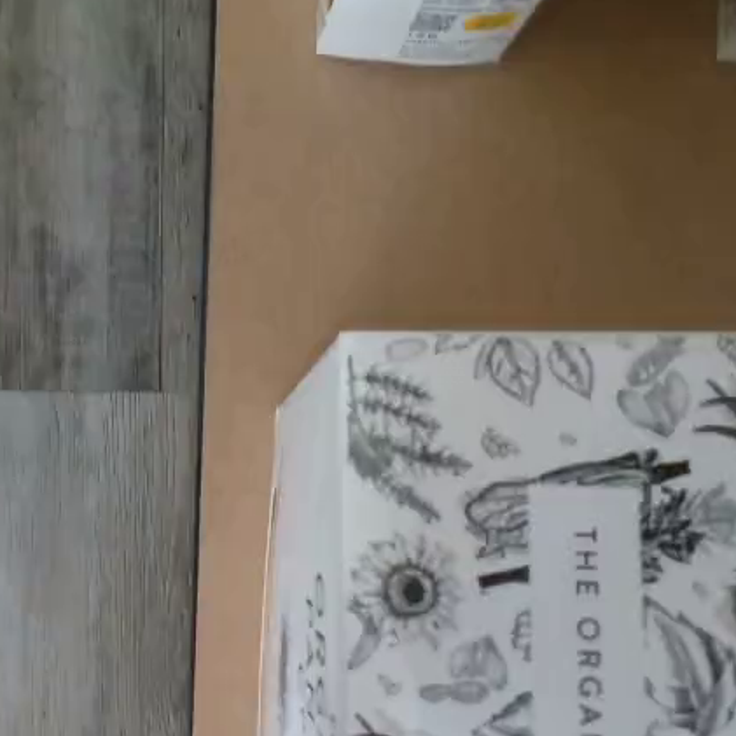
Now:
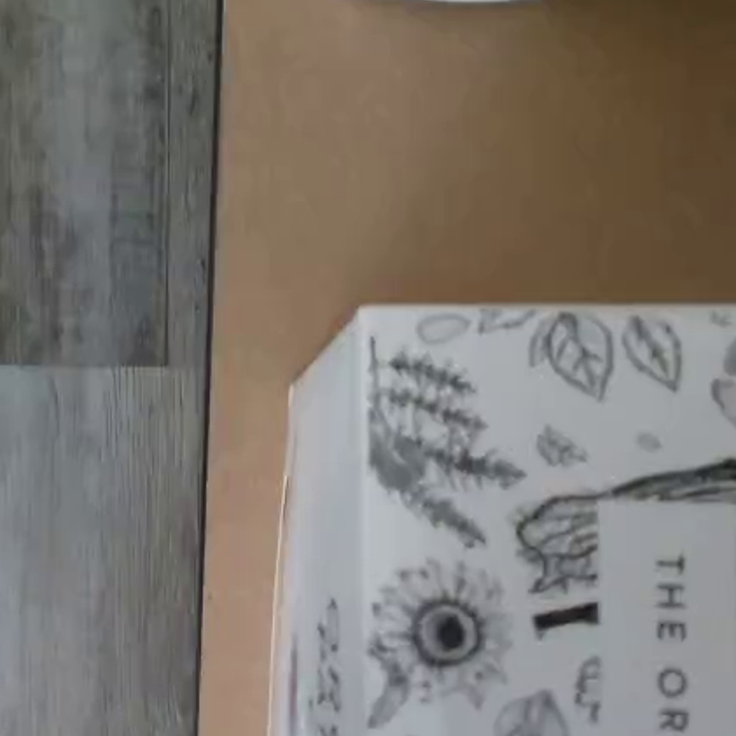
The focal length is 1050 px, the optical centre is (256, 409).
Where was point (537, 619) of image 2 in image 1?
[481, 579]
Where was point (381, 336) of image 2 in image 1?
[357, 355]
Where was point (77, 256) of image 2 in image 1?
[78, 290]
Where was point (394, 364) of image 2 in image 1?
[367, 377]
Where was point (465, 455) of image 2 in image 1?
[424, 450]
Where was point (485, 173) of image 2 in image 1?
[451, 217]
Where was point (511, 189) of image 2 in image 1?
[475, 231]
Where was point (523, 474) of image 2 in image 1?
[470, 465]
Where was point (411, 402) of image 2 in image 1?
[381, 408]
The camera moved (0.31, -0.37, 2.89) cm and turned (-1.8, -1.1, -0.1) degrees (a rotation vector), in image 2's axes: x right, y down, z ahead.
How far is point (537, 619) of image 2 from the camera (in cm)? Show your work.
Match in image 1: (481, 579)
Lens distortion: small
Without the rotation = (481, 579) rotated by (1.8, 1.1, 0.1) degrees = (501, 546)
Shift in y = 546 - 619 = -73 px
Pixels from centre = 546 - 409 = 137 px
Depth = (focal length · move down - pixels from centre · move ahead) / shift = (1050 · (-0.37) - 137 · 2.89) / (-73) = (-388.5 - 395.93) / (-73) = -784.43 / (-73) = 10.7 cm
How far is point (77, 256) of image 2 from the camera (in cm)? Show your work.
Match in image 1: (78, 290)
Lens distortion: small
Without the rotation = (78, 290) rotated by (1.8, 1.1, 0.1) degrees = (98, 257)
Shift in x = 98 - 77 = 21 px
Pixels from centre = 98 - 256 = -158 px
Depth = (focal length · move right - pixels from centre · move ahead) / shift = (1050 · 0.31 - (-158) · 2.89) / 21 = (325.5 - (-456.62)) / 21 = 782.12 / 21 = 37.2 cm
